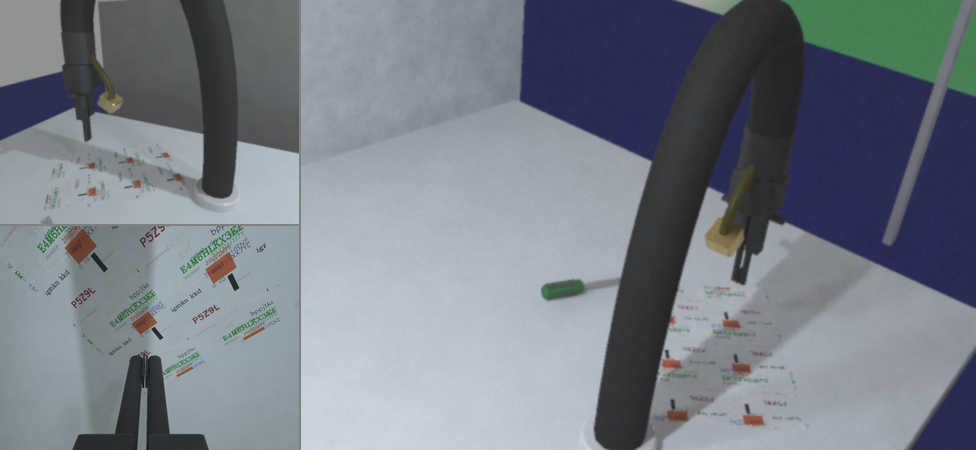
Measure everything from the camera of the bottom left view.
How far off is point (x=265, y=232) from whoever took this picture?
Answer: 14.0 centimetres.
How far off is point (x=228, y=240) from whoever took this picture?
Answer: 14.3 centimetres.
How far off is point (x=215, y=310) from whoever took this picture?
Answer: 17.4 centimetres.
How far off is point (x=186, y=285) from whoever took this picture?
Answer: 16.2 centimetres.
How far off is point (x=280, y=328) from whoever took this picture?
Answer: 18.4 centimetres.
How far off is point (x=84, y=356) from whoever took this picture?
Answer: 20.3 centimetres.
